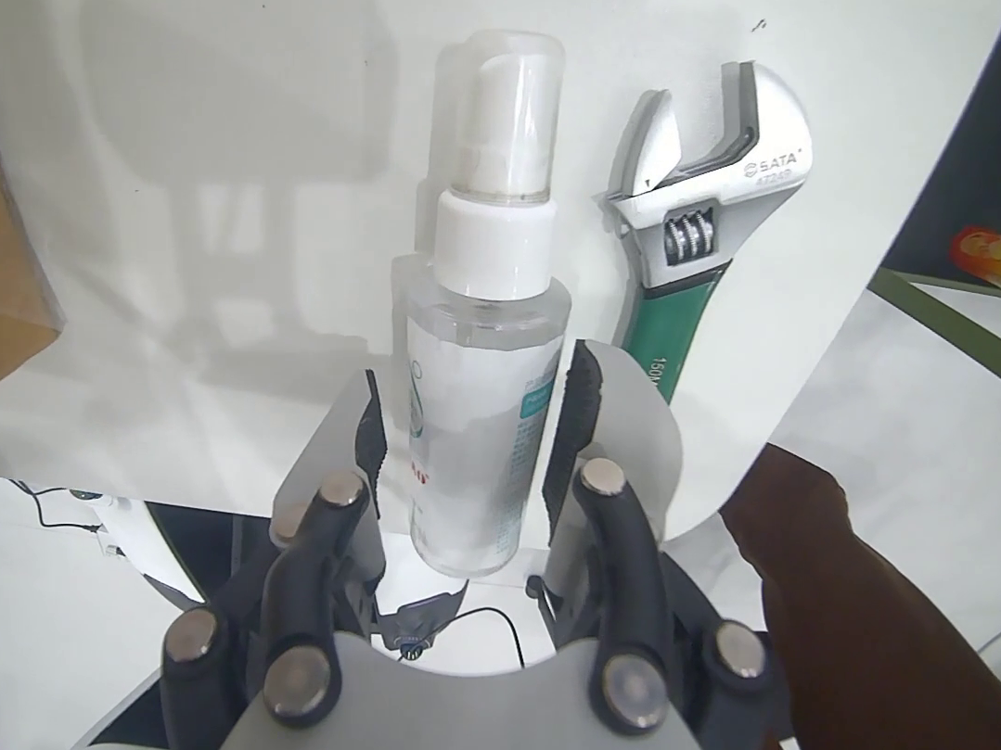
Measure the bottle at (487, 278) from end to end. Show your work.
Physical span ≈ 14.0 cm
Endpoints: (484, 32), (492, 570)
Span in the image = √((492 - 484)² + (570 - 32)²) = 538 px
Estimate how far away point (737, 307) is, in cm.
12.3
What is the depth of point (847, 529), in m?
0.51
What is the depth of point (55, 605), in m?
1.55
